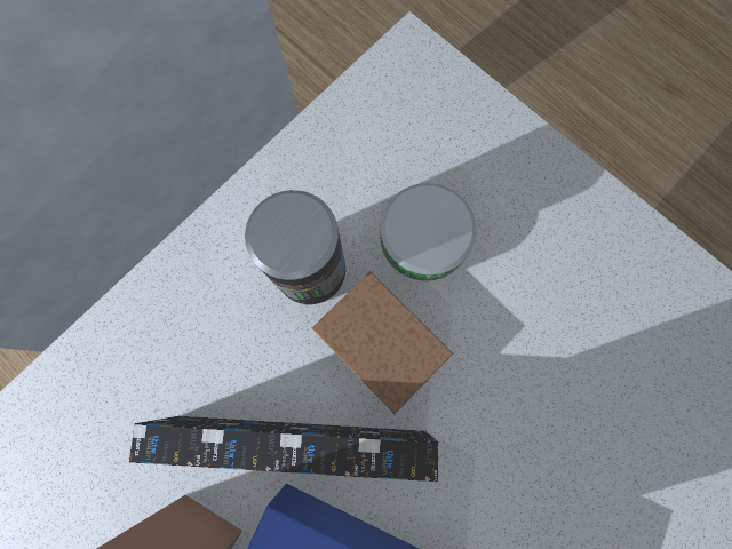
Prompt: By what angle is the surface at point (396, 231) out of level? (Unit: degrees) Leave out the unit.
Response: 0

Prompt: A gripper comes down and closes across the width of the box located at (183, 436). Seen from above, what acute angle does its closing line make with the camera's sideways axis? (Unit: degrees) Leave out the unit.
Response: 84

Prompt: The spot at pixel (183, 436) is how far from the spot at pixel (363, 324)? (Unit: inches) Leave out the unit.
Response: 6.3

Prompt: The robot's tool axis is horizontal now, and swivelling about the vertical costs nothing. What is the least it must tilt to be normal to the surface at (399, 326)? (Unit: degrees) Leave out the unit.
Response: 90

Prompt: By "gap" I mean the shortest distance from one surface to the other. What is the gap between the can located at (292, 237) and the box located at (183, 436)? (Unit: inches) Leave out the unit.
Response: 4.1

